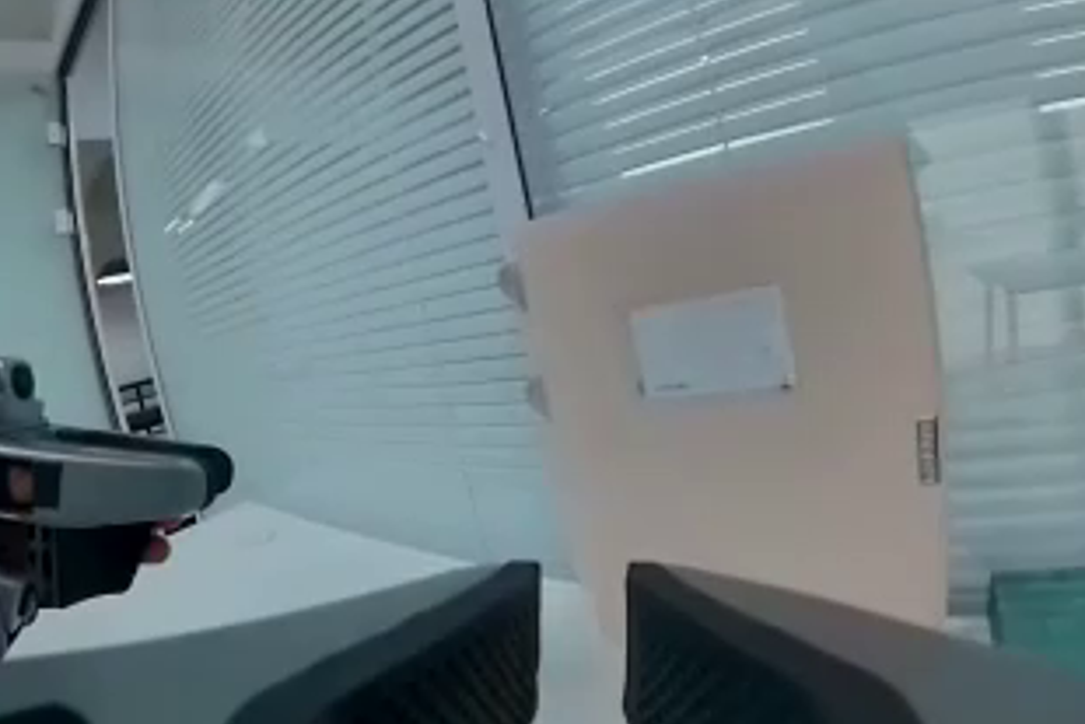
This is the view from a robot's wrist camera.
How wide do my fingers need to spread to hold the small white label?
Answer: Somewhere near 5.2 cm.
How far does the small white label extend at its longest?
Answer: About 8.6 cm.
